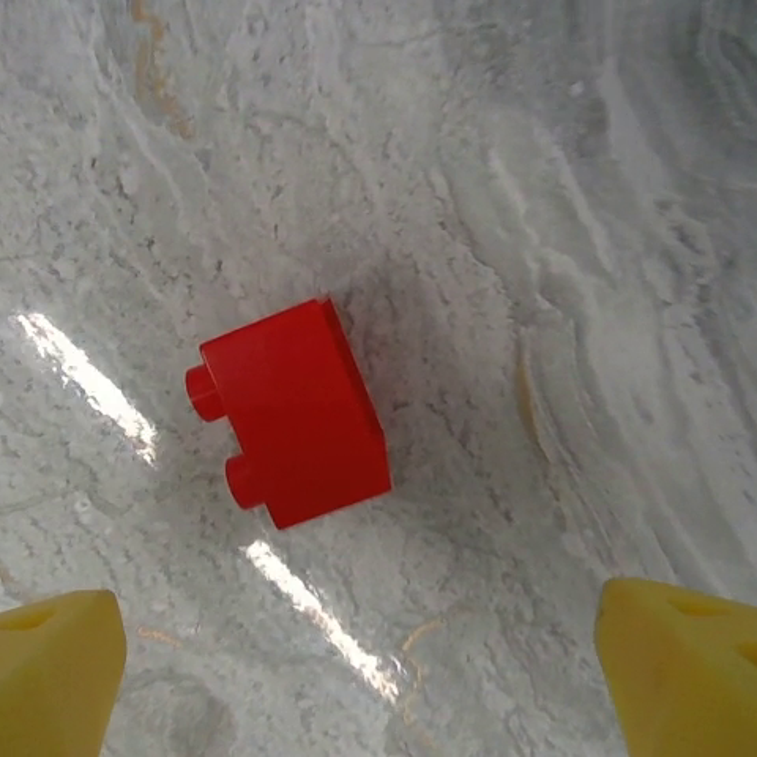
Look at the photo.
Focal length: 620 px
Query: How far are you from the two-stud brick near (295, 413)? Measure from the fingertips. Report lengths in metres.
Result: Approx. 0.03 m
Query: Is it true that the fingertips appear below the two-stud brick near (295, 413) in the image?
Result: Yes
